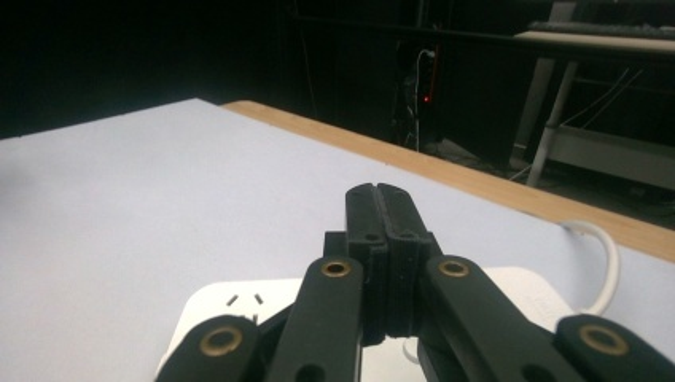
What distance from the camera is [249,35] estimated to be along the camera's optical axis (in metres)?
1.101

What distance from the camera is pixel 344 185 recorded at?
1.181 feet

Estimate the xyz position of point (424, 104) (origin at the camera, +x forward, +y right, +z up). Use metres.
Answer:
(2.016, 0.507, 0.505)

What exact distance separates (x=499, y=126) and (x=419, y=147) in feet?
1.522

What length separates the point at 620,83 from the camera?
155.3 cm

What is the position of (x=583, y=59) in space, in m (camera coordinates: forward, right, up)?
(0.843, 0.605, 0.322)

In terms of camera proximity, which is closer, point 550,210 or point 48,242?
point 48,242

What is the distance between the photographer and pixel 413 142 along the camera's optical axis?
6.387ft

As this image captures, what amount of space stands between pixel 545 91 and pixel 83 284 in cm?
196.6

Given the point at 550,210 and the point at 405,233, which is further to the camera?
the point at 550,210

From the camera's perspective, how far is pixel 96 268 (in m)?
0.244

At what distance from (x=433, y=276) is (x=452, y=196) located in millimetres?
293

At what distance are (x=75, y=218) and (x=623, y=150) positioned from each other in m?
1.720

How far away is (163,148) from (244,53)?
77.6 cm

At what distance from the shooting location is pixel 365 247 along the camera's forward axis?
7.6 cm

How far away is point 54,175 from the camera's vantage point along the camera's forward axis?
1.174ft

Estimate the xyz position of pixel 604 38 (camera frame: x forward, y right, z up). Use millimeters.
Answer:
(1026, 798, 454)

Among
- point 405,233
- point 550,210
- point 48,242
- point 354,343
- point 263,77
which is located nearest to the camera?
point 354,343

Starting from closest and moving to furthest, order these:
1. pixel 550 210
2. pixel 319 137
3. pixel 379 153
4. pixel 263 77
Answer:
pixel 550 210 → pixel 379 153 → pixel 319 137 → pixel 263 77

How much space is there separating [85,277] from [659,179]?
1.778m

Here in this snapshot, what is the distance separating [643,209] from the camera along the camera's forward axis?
5.230 ft

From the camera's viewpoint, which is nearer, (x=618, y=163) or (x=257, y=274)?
(x=257, y=274)

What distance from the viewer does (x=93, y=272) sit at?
239 mm
